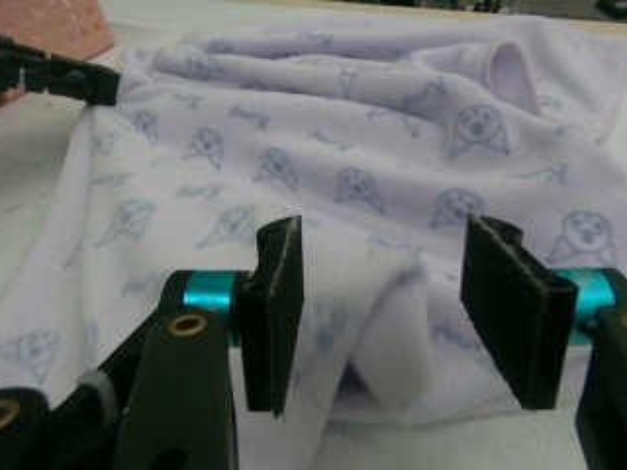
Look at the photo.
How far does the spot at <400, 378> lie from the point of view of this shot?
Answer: 12.3 cm
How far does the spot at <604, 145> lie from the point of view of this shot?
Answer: 22.9 cm
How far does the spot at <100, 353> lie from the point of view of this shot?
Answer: 16.8 cm
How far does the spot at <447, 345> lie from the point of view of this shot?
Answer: 13.6 cm
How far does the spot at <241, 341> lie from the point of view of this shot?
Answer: 7.6 cm
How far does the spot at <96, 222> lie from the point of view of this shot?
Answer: 21.9 cm
